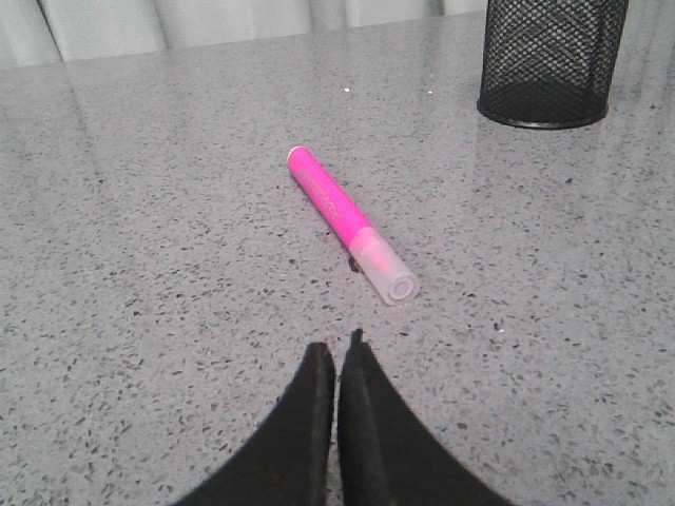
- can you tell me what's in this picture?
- a bright pink pen or marker with a pale, see-through end lies on a speckled grey surface, with a black mesh holder behind it and dark gripper tips at the bottom.
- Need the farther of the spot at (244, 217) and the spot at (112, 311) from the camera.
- My answer is the spot at (244, 217).
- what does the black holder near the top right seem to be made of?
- black metal mesh
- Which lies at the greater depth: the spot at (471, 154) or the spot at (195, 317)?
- That would be the spot at (471, 154).
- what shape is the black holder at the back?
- it looks like a round cup, roughly a cylinder, with its top out of view.
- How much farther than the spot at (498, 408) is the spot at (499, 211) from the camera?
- Looks like 9.1 centimeters.
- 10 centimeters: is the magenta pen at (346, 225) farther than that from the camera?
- yes
